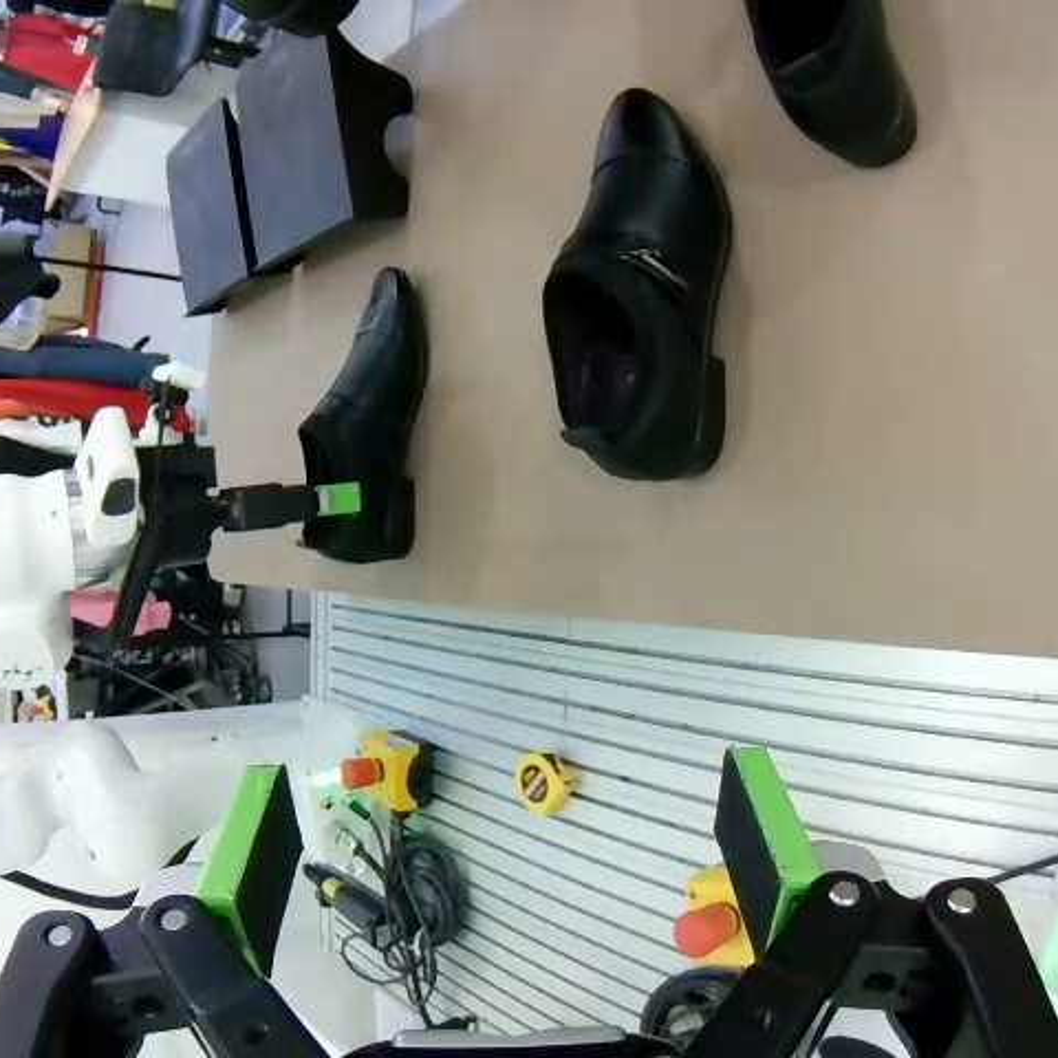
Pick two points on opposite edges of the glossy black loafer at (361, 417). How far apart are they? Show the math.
Real size ≈ 26.0 cm
Opposite edges: (351, 561), (372, 284)
Size in pixels = sqrt((372 - 351)^2 + (561 - 284)^2) = 278 px
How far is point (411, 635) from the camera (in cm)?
97.0
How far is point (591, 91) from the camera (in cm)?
55.3
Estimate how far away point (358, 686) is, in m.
1.065
